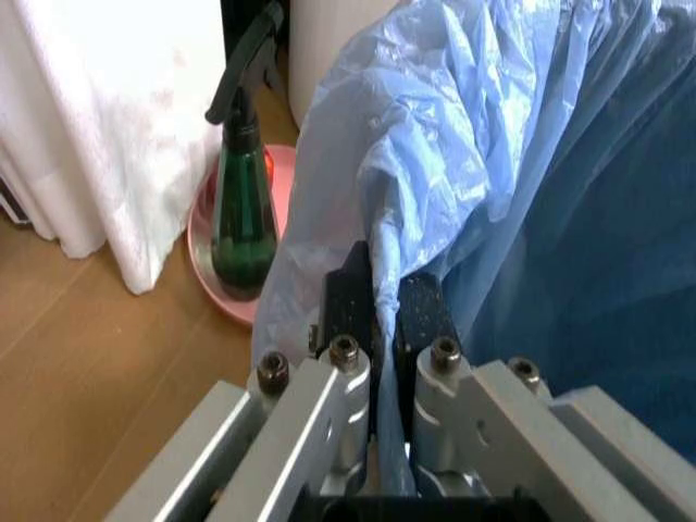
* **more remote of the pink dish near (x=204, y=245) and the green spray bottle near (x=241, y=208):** the pink dish
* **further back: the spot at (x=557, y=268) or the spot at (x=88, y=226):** the spot at (x=88, y=226)
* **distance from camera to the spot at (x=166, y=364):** 38.0 centimeters
